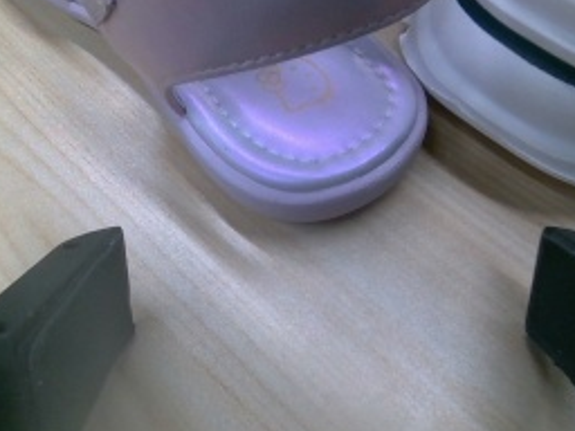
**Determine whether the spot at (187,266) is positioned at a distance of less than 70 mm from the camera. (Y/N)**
N

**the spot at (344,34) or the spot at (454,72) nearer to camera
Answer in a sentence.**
Weighing the spot at (344,34) against the spot at (454,72) for camera distance, the nearer is the spot at (344,34).

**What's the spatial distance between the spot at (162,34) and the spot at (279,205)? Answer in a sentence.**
distance from the spot at (162,34) to the spot at (279,205) is roughly 41 mm

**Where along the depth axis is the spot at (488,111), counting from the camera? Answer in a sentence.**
In this image, the depth of the spot at (488,111) is roughly 106 mm.

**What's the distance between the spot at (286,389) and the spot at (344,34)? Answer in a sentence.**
The spot at (286,389) and the spot at (344,34) are 66 mm apart.

